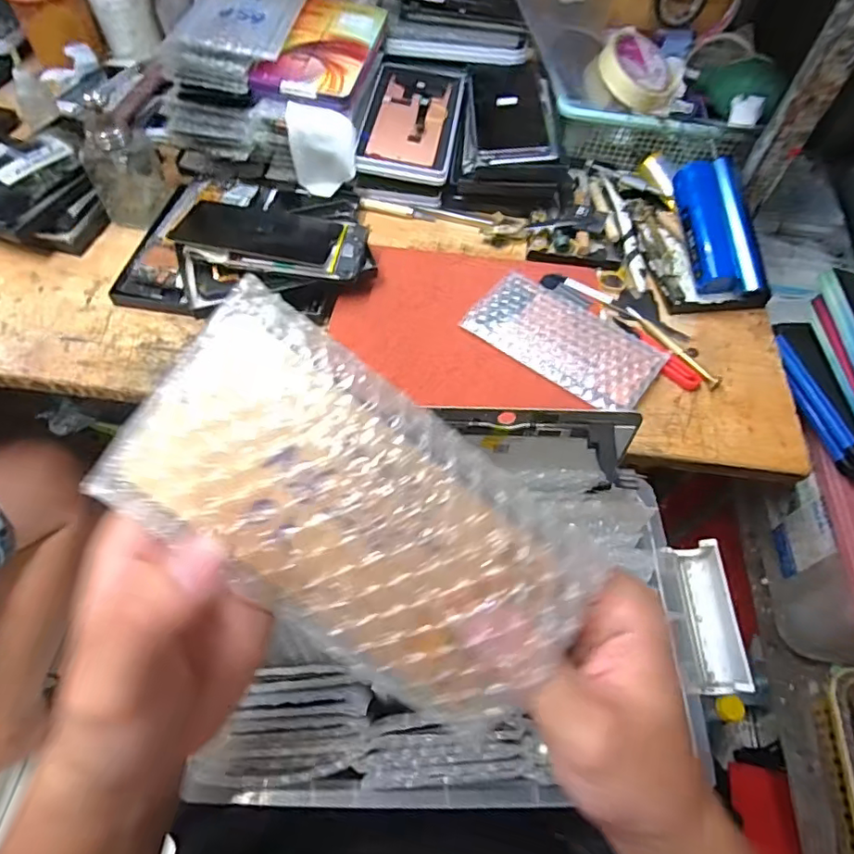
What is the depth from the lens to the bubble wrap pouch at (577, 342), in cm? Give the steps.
Edges: (486, 295), (647, 391)
True span parallel to the image plane ≈ 17.3 cm
Span in the image = √((647 − 486)² + (391 − 295)²) = 187 px
Focal length ≈ 550 px
Distance from the camera = focal length × true span ÷ span in the image = 550 × 17.3 ÷ 187 = 50.9 cm
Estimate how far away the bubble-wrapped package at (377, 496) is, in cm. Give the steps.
Edges: (164, 378), (550, 671)
True span parallel to the image plane ≈ 17.2 cm
Span in the image = √((550 − 164)² + (671 − 378)²) = 485 px
Distance from the camera = focal length × true span ÷ span in the image = 550 × 17.2 ÷ 485 = 19.5 cm
